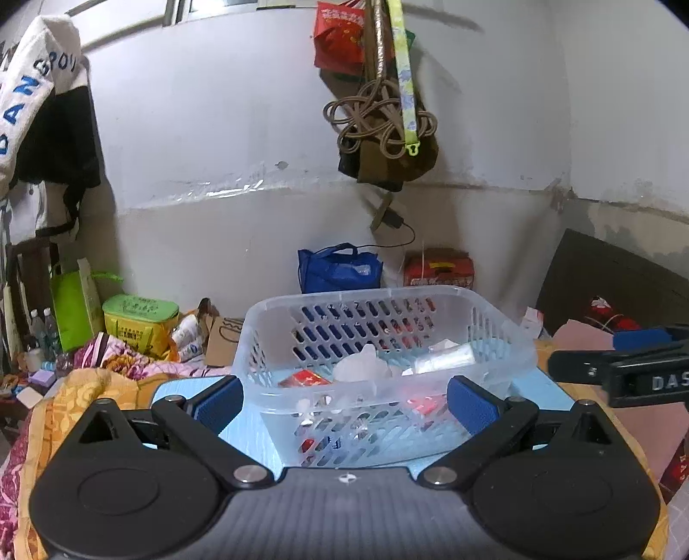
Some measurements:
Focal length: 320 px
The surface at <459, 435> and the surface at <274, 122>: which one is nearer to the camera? the surface at <459, 435>
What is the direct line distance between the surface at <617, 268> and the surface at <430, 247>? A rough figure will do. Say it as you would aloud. twenty-nine inches
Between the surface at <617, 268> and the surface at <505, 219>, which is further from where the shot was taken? the surface at <505, 219>
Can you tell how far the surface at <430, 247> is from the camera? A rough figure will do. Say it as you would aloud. forty-four inches
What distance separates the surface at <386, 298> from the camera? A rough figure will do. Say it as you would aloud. sixteen inches
